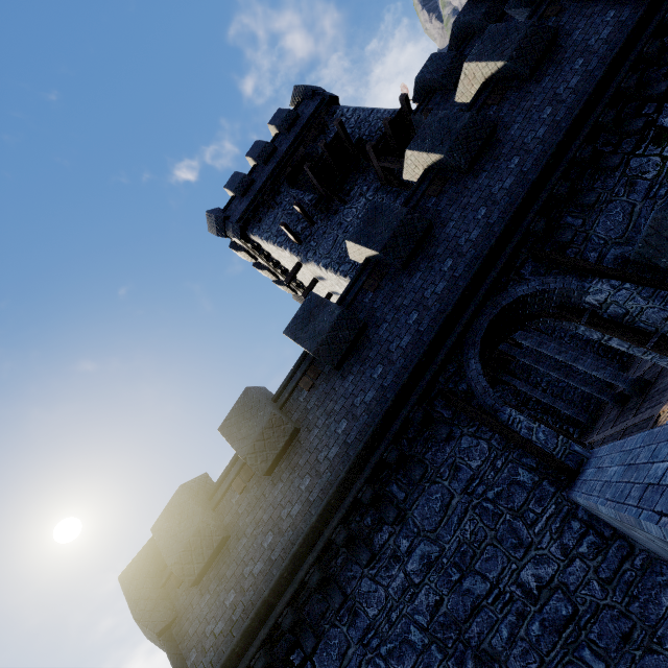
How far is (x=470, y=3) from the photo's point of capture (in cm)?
1415

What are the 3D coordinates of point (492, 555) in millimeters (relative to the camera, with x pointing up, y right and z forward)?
(-3982, 2839, 5996)

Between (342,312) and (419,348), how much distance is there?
2.00 m

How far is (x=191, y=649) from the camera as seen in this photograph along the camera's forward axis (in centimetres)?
741

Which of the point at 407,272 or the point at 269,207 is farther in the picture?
the point at 269,207

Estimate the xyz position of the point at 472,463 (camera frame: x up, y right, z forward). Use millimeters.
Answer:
(-2582, 2748, 6637)

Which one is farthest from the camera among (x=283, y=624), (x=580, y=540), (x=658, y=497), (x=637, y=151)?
(x=637, y=151)

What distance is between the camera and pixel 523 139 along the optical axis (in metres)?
8.13

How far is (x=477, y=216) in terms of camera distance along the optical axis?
26.1 ft

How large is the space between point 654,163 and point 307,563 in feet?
36.6

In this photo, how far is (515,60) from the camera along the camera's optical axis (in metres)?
8.54

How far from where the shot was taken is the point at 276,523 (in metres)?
7.55

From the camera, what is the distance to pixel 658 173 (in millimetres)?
6957

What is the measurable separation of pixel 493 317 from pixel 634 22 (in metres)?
7.79

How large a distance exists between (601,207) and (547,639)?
8197 mm

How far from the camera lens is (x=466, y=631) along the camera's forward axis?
5793 mm

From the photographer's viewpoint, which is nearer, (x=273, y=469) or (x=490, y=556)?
(x=490, y=556)

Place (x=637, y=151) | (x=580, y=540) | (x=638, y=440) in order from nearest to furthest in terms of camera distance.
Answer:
1. (x=638, y=440)
2. (x=580, y=540)
3. (x=637, y=151)

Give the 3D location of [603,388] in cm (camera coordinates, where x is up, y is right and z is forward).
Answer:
(-220, 1085, 1343)

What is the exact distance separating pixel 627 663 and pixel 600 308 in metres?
5.85

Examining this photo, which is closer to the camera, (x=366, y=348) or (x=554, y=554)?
(x=554, y=554)

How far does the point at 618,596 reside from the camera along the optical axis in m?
5.13

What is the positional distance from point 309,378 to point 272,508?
311 centimetres
